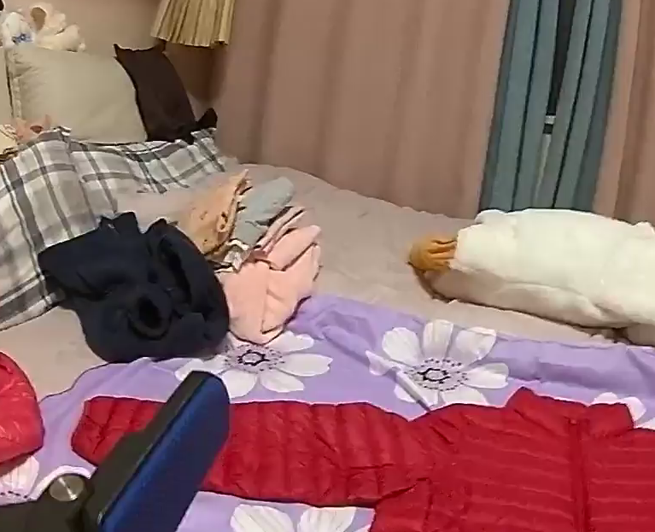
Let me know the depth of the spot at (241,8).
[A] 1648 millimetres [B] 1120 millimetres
A
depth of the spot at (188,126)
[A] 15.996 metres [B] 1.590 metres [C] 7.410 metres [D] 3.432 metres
B
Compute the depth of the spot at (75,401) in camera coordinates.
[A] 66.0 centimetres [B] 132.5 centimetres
A
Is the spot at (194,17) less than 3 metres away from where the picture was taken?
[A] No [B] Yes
B
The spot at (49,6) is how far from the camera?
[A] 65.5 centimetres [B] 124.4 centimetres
B
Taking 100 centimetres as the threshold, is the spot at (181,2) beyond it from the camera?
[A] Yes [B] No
A
